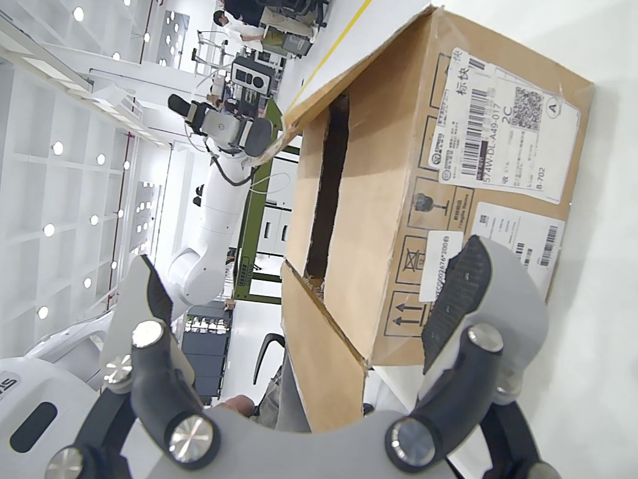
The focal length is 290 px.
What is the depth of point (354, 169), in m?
0.24
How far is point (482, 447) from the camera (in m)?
0.27
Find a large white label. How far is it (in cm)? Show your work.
Position in the image: (505, 134)
Opposite edges: (492, 189), (518, 77)
Size in the image = √((518 − 492)² + (189 − 77)²) = 115 px
Physical size ≈ 7.9 cm
Depth = focal length × physical size ÷ size in the image = 290 × 7.9 ÷ 115 = 19.9 cm
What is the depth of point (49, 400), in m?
0.32
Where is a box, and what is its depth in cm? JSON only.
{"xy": [450, 136], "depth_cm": 18.3}
